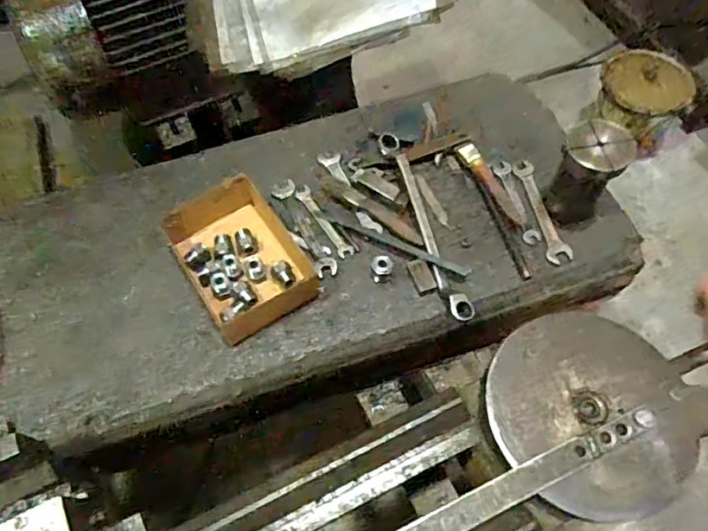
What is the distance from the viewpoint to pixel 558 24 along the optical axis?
2.35 meters

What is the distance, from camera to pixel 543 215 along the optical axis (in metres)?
0.63

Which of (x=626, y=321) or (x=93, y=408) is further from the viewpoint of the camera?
(x=626, y=321)

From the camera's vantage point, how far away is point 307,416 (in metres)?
0.54

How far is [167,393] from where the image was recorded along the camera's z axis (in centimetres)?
53.4

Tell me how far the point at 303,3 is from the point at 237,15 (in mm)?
77

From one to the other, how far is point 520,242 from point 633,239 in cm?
13.7

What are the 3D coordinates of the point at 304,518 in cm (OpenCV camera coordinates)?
(-4.6, 23.3, 48.6)

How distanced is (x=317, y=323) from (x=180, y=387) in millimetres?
158

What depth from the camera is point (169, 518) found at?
46.3 cm

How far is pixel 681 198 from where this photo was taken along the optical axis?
5.745ft

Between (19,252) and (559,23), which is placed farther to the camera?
(559,23)

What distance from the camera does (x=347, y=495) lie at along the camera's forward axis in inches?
19.49

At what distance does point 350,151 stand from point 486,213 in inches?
7.44

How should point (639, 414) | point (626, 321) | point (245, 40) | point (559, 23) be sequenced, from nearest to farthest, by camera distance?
point (639, 414), point (245, 40), point (626, 321), point (559, 23)

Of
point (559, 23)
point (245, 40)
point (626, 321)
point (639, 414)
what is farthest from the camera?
point (559, 23)

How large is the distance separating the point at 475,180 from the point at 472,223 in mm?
64

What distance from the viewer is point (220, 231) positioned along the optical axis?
619mm

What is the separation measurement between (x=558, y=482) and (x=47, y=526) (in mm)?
418

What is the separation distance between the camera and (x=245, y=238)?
1.987ft

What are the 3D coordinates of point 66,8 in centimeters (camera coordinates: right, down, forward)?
(-34.9, -31.2, 62.3)

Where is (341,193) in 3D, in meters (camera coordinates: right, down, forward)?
(-0.017, -0.089, 0.650)

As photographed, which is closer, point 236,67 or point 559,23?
point 236,67
